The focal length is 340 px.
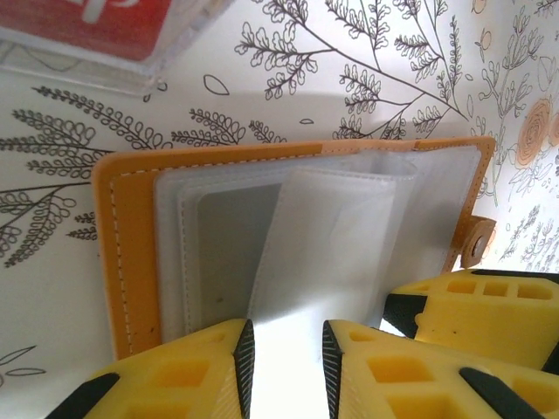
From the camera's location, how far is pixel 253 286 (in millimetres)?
98

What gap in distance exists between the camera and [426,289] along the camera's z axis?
14.0 centimetres

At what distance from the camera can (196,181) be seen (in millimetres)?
77

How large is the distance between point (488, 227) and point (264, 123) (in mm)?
131

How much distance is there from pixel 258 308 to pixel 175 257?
0.032 meters

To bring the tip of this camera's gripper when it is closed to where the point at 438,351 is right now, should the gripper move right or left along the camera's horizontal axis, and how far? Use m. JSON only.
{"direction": "right", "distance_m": 0.030}

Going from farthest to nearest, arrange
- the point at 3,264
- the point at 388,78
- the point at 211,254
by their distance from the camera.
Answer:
the point at 388,78 → the point at 211,254 → the point at 3,264

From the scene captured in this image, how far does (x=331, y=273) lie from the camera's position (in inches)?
4.48

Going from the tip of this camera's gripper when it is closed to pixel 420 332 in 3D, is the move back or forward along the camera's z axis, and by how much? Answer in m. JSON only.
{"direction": "forward", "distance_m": 0.043}

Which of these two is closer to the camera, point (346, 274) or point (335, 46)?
point (335, 46)

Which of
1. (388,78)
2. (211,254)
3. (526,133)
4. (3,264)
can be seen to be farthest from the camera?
(526,133)

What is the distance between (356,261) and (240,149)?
61 millimetres

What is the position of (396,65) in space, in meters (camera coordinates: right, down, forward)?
(0.038, -0.048, 0.111)

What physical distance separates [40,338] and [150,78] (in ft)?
0.201

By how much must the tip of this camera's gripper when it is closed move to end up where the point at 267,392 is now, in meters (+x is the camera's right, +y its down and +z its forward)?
(-0.007, 0.029, 0.023)

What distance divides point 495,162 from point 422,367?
6.02 inches

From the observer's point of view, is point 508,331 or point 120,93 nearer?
point 120,93

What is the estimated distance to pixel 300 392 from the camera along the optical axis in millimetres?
127

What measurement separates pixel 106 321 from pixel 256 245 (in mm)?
41

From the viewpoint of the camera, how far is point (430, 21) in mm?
114

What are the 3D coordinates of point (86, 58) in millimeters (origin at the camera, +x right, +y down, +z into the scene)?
(-35, -27, 61)

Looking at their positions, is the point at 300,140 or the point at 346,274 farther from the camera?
the point at 346,274

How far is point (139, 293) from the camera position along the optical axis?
78mm

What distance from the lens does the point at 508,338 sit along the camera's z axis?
11.9 centimetres

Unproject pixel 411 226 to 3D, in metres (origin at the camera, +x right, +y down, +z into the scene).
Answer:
(0.053, 0.007, 0.140)

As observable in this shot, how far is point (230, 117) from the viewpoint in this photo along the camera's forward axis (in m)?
0.083

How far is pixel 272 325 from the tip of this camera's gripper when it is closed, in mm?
13
